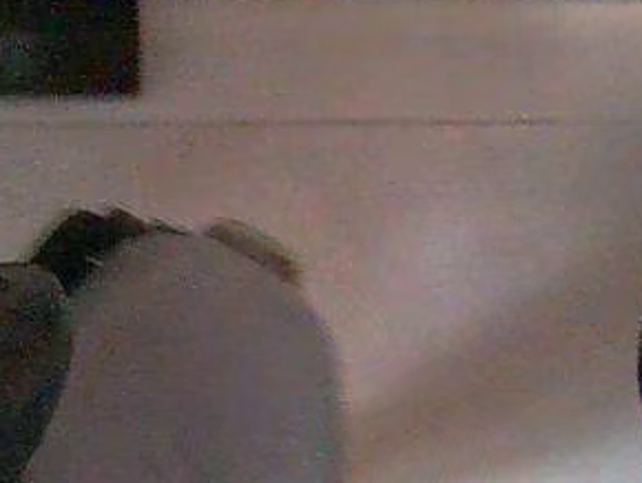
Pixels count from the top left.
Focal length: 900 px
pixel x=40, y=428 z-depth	9.5 centimeters.
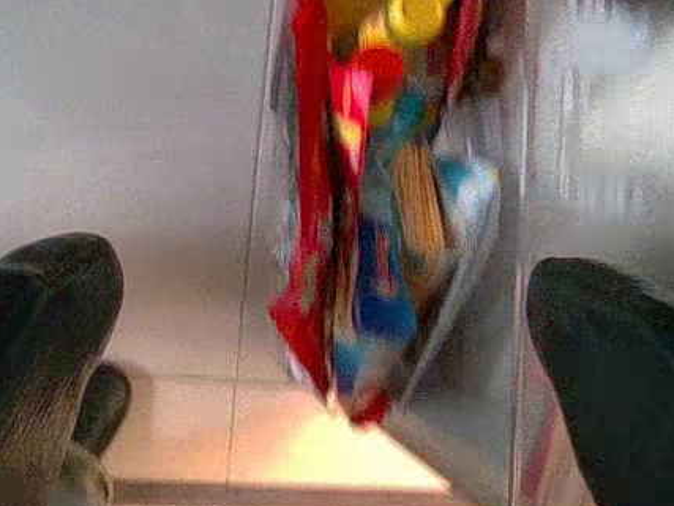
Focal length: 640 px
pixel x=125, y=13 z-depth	58.0 centimeters.
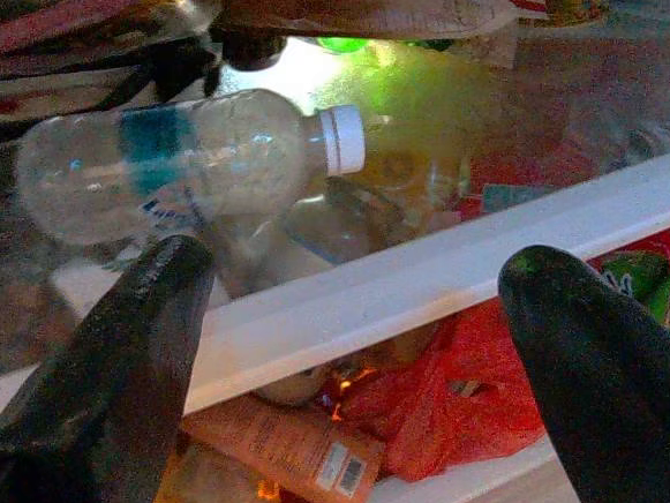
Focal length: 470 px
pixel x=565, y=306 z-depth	7.9 centimeters.
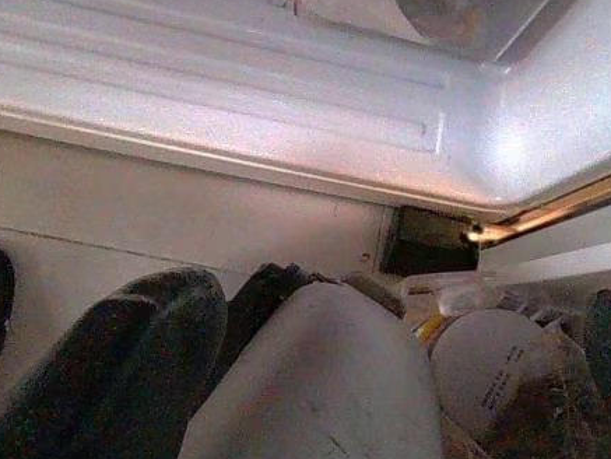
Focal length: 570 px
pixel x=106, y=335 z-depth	7.0 centimeters.
